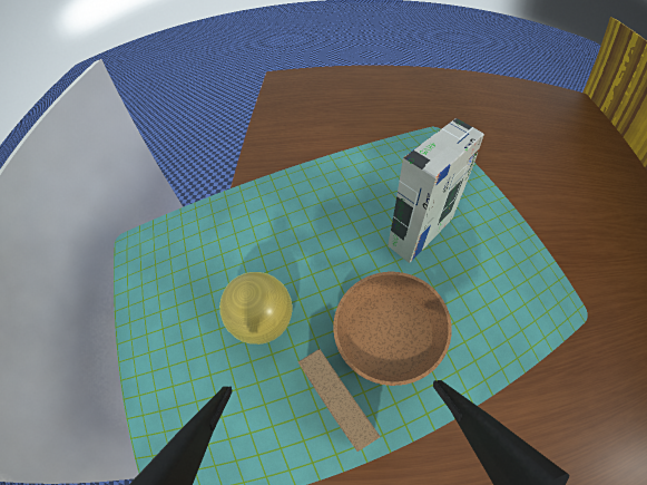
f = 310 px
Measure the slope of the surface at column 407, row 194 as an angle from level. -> Roughly 90°.
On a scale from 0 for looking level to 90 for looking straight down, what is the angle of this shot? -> Roughly 57°.
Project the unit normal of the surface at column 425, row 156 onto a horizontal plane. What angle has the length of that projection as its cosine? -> Roughly 90°.
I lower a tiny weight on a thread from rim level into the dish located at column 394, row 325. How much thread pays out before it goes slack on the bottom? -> Roughly 2 centimeters.
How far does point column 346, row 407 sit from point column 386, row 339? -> Roughly 8 centimeters.
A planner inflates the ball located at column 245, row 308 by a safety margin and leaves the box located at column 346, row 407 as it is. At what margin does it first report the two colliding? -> Roughly 3 centimeters.
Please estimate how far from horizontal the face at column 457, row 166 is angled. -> Roughly 89°.
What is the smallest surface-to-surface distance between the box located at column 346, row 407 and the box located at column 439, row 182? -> Roughly 12 centimeters.
